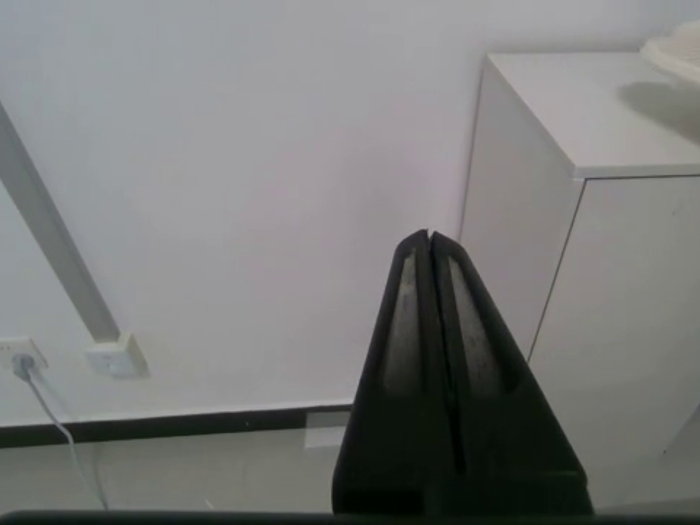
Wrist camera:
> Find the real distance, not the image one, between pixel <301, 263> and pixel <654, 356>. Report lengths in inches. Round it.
18
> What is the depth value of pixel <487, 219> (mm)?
536
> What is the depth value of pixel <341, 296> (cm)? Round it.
75
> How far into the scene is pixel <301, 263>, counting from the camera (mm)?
702
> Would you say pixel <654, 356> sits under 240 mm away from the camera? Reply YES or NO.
NO
